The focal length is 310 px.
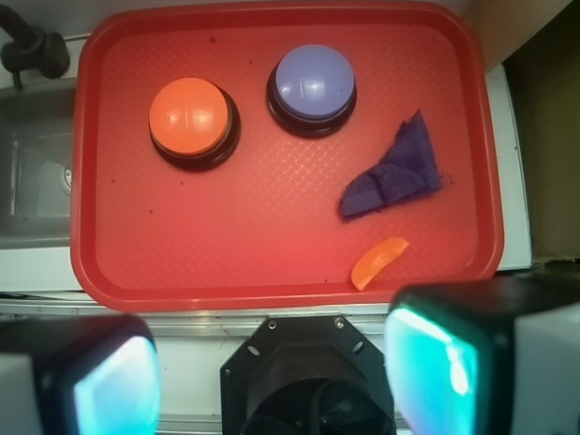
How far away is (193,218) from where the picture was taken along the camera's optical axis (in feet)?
0.963

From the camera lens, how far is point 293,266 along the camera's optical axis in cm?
29.4

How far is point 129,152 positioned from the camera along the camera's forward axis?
0.297 metres

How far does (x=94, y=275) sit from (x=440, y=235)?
338mm

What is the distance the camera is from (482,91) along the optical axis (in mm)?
310

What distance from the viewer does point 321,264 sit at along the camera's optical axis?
295mm

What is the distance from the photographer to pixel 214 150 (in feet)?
0.917

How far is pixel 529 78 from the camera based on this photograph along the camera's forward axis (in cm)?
31.3

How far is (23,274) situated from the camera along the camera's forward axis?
0.931 feet

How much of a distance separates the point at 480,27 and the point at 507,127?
10.8 cm

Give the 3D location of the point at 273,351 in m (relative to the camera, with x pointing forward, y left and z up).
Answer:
(0.272, 0.015, -0.119)

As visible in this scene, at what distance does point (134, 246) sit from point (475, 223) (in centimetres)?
33.7

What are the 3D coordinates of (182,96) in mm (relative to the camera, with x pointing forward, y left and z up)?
(271, 96, 109)

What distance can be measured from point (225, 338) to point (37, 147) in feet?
0.913

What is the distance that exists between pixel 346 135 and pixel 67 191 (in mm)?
287

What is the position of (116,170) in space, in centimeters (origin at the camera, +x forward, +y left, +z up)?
(29.5, 17.1, 4.7)

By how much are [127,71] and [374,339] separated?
36.4 centimetres

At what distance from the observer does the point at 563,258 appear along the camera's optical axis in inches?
11.40
